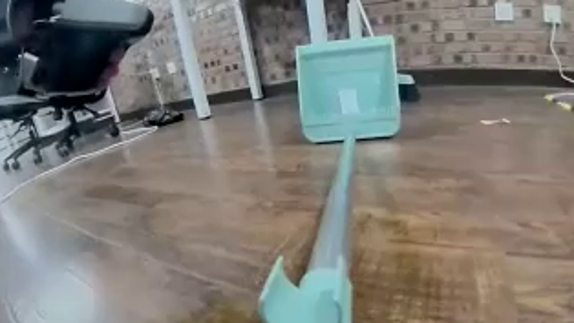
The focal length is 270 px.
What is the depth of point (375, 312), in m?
0.189
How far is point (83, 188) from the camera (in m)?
0.588
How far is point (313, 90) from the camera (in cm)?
64.7
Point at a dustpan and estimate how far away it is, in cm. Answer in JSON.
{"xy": [350, 93], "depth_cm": 64.9}
